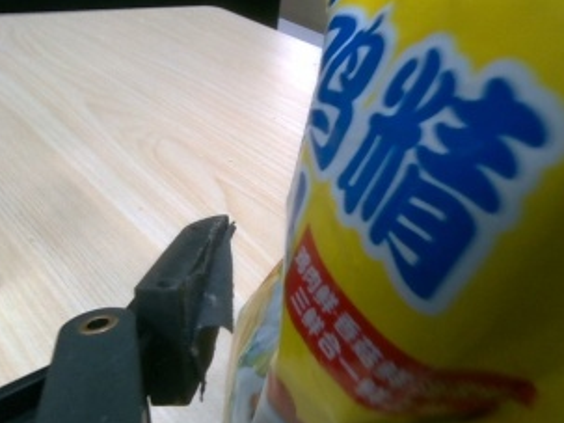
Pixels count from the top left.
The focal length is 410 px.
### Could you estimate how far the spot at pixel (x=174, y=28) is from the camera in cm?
56.8 centimetres.

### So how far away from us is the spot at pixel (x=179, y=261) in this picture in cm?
Roughly 8.8 centimetres from the viewpoint.

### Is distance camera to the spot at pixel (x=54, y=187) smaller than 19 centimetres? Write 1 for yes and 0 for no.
0

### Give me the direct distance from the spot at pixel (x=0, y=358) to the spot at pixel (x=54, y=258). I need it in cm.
About 5.9 centimetres apart.

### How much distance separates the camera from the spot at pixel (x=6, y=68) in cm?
40.2 centimetres from the camera.

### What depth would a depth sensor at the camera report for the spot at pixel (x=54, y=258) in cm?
Roughly 21.9 centimetres from the viewpoint.

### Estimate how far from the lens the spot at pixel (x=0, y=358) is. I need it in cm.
17.2 centimetres.

